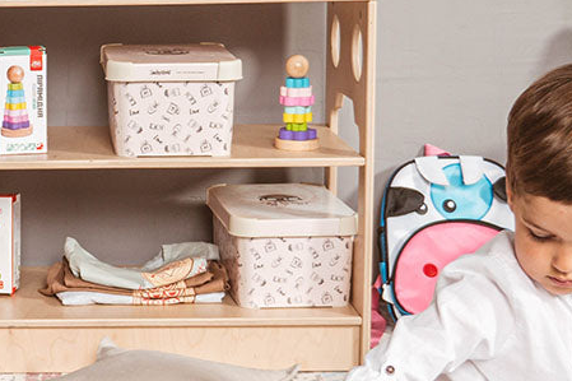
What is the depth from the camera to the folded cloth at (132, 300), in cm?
258.0
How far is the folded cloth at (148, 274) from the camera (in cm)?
264.1
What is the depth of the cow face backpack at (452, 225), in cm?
280.1
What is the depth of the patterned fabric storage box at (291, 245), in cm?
255.5
